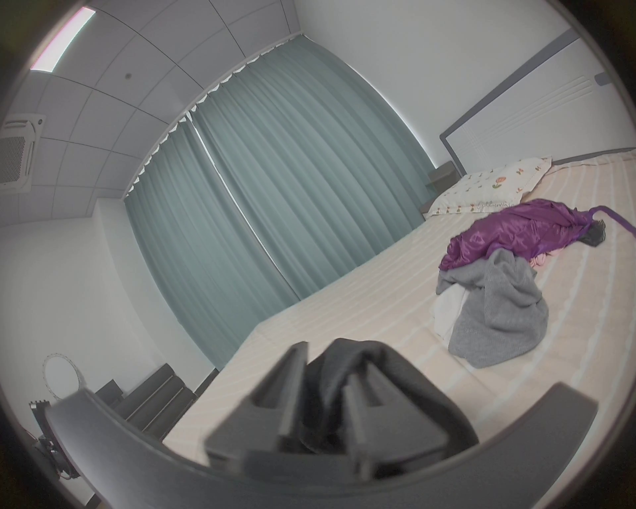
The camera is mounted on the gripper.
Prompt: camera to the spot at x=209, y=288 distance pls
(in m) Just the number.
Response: 1.64

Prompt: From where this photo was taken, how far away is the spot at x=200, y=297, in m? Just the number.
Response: 1.67

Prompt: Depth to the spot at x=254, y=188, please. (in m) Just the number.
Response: 1.43

